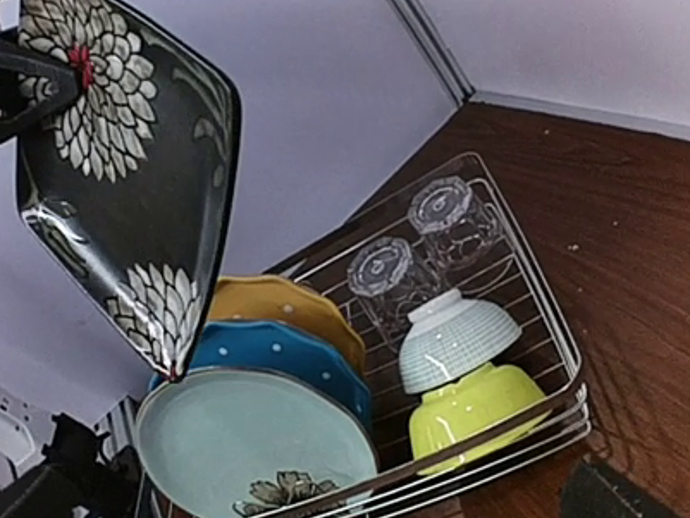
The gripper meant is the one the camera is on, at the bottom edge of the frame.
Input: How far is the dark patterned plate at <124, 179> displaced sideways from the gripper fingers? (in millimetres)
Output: My estimate is 101 mm left.
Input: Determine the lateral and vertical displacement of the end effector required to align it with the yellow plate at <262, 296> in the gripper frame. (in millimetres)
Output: Move the gripper 42 mm left and 196 mm down.
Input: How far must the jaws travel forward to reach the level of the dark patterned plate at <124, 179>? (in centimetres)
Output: Something like 22.1 cm.
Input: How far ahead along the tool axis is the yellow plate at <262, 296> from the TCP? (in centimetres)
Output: Roughly 36.3 cm.
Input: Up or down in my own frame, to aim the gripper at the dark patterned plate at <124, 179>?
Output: Move down.
